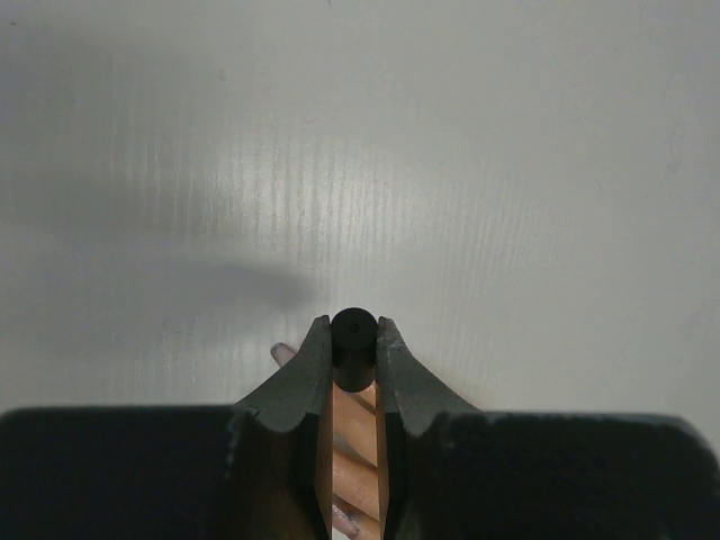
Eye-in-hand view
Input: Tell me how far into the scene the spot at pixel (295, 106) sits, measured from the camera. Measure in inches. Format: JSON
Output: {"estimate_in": 6.4}
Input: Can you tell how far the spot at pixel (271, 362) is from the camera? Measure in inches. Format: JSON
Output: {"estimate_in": 7.2}
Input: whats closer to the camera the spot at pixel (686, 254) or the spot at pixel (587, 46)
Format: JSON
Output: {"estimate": "spot at pixel (587, 46)"}
